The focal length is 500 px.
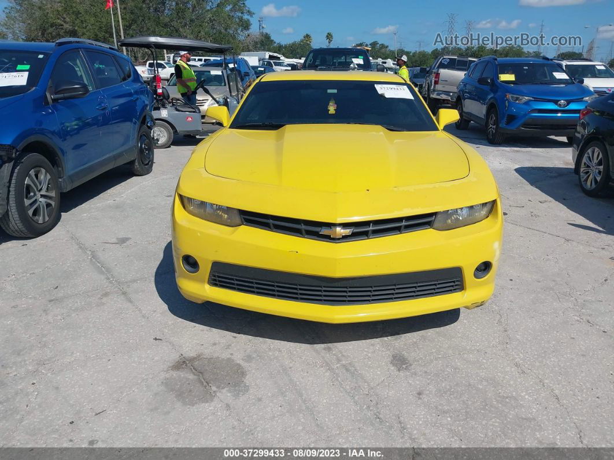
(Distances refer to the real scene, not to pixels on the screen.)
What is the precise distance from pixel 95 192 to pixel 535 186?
6.06 m

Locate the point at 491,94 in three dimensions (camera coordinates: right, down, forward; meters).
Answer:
(3.87, -2.85, 10.37)

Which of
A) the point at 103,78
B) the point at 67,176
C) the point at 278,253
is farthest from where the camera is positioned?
the point at 103,78

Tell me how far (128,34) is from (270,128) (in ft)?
179

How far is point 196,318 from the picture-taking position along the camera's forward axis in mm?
3346

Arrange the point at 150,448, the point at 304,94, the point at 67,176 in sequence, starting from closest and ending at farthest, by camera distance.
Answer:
the point at 150,448 < the point at 304,94 < the point at 67,176

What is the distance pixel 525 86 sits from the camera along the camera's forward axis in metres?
9.91

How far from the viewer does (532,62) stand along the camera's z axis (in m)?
10.7

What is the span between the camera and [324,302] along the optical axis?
9.18 feet

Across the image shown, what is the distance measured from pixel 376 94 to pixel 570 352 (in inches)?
101

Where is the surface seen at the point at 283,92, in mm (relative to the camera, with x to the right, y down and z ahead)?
(-208, -1224, 4402)

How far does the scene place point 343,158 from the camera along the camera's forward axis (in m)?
3.18

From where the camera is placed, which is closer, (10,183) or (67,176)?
(10,183)

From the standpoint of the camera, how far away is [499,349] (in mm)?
3045

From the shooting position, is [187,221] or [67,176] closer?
[187,221]

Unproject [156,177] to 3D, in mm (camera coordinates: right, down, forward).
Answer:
(-2222, -771, 7332)

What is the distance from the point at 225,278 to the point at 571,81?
33.0 ft

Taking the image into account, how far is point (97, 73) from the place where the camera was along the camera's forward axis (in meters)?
6.26

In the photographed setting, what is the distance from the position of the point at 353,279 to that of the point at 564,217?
403 cm

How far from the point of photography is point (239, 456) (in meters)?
2.22

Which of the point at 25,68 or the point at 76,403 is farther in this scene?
the point at 25,68

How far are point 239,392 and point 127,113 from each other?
5204 millimetres

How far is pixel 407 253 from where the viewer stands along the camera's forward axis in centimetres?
269
